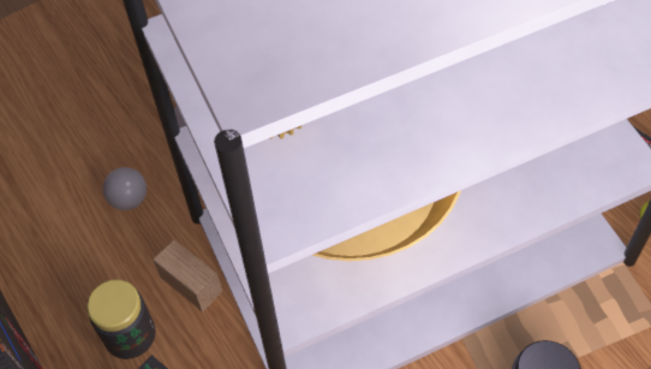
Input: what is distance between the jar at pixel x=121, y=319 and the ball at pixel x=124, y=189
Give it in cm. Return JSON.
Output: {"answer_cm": 21}
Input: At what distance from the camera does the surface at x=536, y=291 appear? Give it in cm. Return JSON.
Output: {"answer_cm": 114}
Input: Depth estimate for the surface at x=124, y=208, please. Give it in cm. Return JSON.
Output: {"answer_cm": 121}
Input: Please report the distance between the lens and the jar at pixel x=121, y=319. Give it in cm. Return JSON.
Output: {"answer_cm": 105}
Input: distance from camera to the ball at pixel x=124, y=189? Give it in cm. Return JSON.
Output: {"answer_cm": 120}
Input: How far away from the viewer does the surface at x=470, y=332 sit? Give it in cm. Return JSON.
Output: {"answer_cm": 113}
